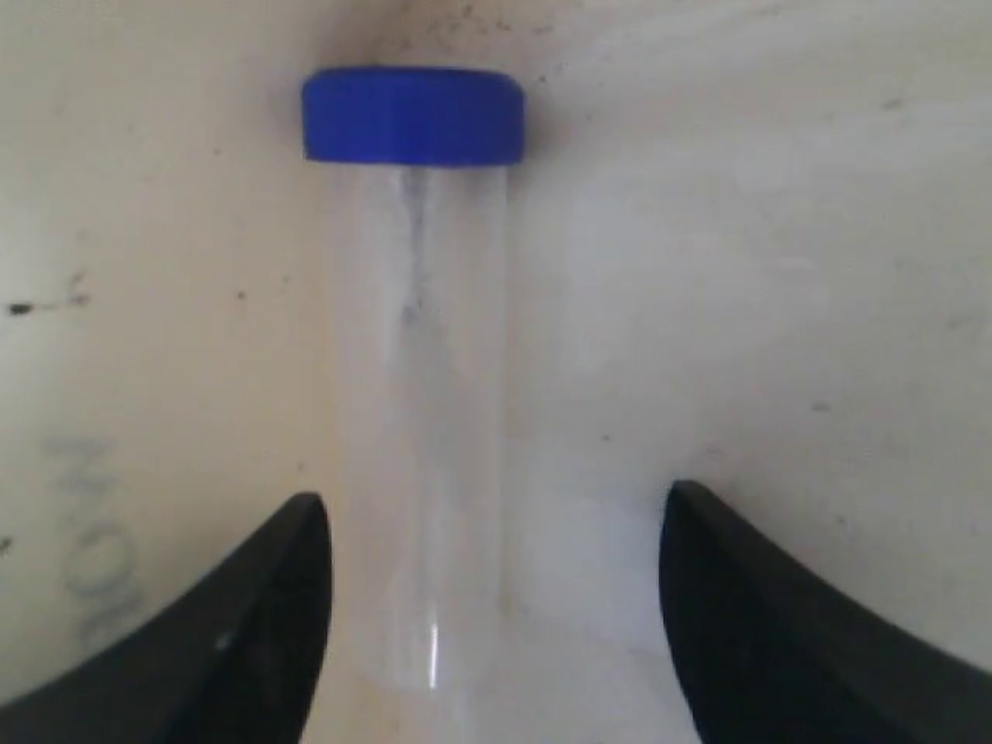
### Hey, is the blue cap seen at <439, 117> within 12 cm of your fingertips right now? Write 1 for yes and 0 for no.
1

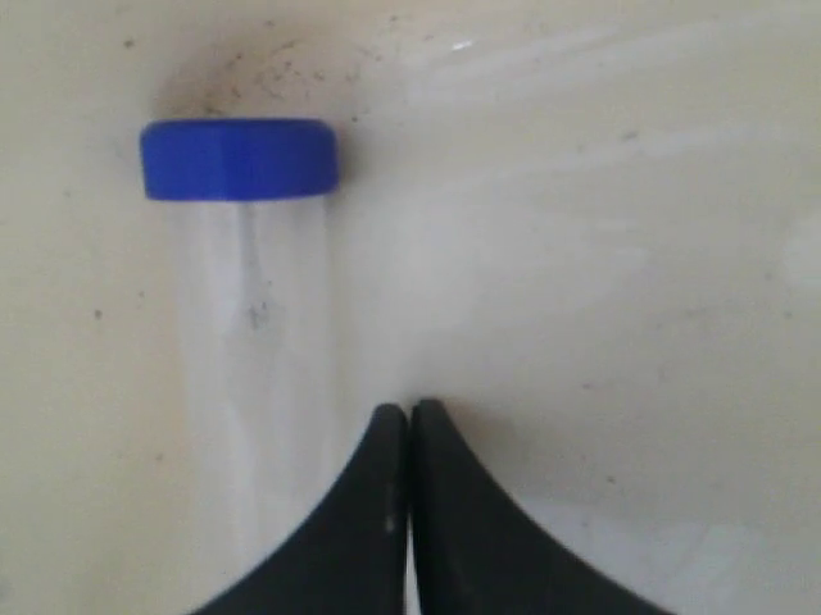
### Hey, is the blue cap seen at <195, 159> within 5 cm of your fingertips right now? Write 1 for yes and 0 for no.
0

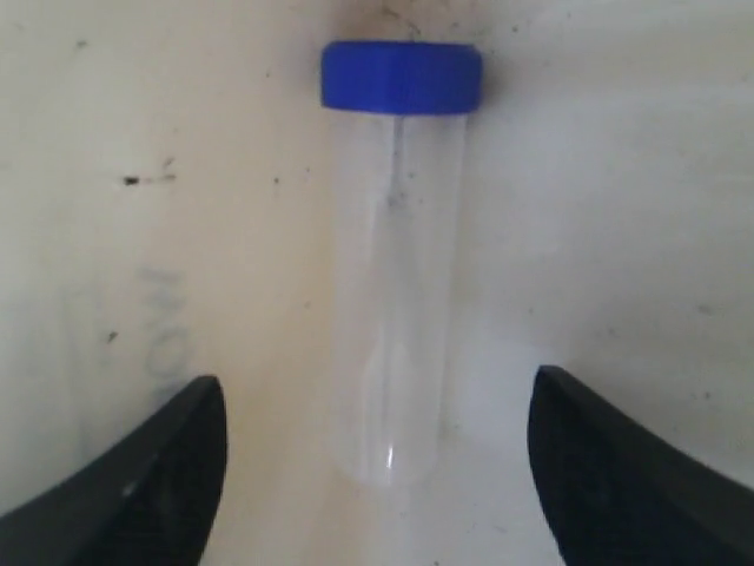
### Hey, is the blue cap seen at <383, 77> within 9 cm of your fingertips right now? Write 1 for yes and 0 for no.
1

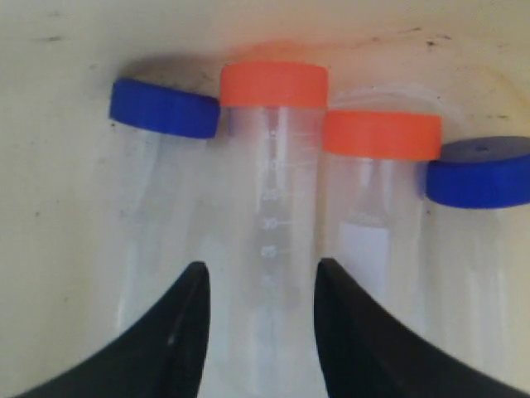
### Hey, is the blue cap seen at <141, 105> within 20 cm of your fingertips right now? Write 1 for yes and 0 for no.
1

